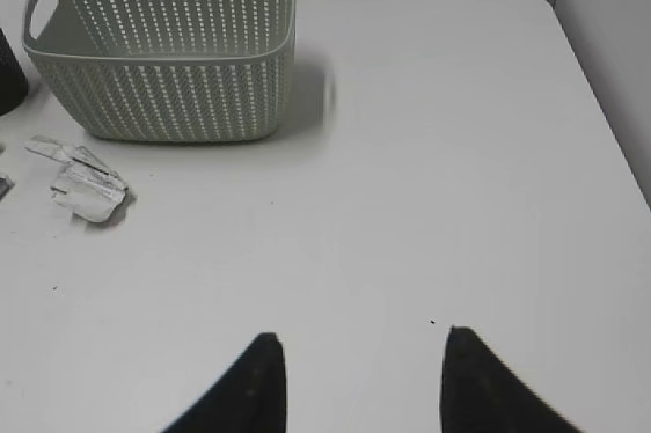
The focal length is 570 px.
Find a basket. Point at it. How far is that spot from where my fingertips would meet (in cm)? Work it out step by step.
Where the fingertips would meet: at (367, 375), depth: about 12.1 cm
Basket: at (143, 70), depth: about 42.1 cm
Ahead = object depth - fingertip depth = 42.1 - 12.1 = 30.0 cm
Right of the fingertips: about -16.8 cm
Down from the fingertips: about -16.3 cm
Distance = sqrt(ahead^2 + right^2 + down^2) = sqrt(30.0^2 + (-16.8)^2 + (-16.3)^2) = 38.1 cm
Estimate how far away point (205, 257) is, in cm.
41.9
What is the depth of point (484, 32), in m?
0.620
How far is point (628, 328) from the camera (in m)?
0.392
